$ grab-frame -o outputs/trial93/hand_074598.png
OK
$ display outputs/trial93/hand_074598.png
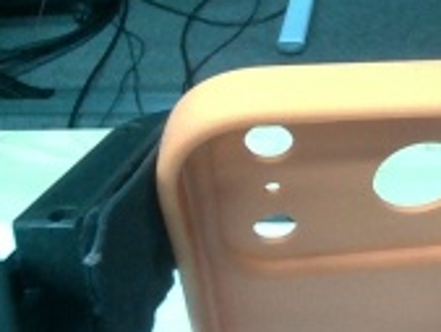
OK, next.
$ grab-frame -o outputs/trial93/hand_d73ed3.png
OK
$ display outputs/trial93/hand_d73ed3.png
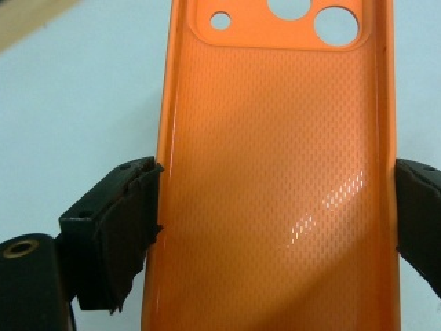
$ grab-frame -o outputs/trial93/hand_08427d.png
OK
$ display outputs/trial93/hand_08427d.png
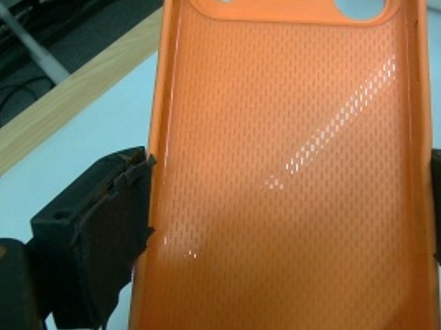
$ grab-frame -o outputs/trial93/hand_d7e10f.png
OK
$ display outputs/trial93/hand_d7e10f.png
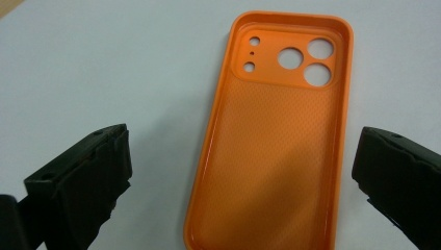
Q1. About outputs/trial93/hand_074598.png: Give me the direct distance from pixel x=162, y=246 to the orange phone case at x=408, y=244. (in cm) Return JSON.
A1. {"result_cm": 3.9}

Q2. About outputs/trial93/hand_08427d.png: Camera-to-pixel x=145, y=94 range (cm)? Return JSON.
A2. {"result_cm": 35.5}

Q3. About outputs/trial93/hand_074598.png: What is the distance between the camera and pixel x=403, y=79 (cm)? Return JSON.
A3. {"result_cm": 6.9}

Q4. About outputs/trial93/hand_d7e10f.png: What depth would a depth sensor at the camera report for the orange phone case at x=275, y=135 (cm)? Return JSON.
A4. {"result_cm": 13.5}

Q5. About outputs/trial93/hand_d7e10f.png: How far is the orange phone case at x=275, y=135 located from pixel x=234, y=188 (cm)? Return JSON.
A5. {"result_cm": 4.0}

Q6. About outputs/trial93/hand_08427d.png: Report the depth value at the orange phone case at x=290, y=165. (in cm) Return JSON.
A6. {"result_cm": 9.2}

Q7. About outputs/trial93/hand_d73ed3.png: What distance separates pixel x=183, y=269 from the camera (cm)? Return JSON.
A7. {"result_cm": 8.9}

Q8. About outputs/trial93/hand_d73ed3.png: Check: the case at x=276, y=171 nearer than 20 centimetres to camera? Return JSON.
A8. {"result": true}

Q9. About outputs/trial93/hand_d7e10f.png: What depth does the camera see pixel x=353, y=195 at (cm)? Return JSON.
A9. {"result_cm": 12.1}

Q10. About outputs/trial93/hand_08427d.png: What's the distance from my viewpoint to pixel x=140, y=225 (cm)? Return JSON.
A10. {"result_cm": 8.6}

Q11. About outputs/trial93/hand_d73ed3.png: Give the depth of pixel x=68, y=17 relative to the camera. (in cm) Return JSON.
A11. {"result_cm": 27.6}

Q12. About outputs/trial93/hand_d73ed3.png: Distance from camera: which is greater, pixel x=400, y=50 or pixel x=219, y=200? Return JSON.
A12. {"result": "pixel x=400, y=50"}

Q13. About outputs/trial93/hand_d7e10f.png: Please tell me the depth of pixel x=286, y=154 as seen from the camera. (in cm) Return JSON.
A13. {"result_cm": 13.1}

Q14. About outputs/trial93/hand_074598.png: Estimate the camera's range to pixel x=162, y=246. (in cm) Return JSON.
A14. {"result_cm": 8.8}

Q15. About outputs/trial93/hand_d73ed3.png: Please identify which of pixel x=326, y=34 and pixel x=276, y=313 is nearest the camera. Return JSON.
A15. {"result": "pixel x=276, y=313"}

